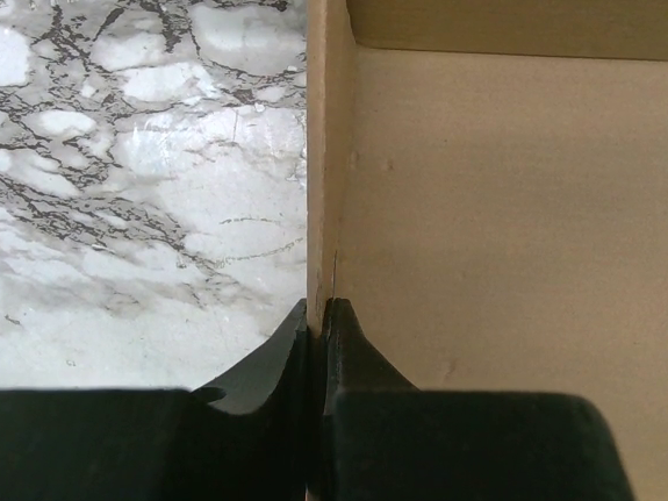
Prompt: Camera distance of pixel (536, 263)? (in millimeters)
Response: 163 millimeters

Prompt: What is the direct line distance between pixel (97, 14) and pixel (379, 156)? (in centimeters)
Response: 11.2 centimeters

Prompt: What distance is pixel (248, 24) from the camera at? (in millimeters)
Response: 159 millimeters

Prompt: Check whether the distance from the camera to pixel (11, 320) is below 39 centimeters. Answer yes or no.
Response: yes

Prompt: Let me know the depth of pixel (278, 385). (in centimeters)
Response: 7.8 centimeters

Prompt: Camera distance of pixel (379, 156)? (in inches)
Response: 6.3 inches

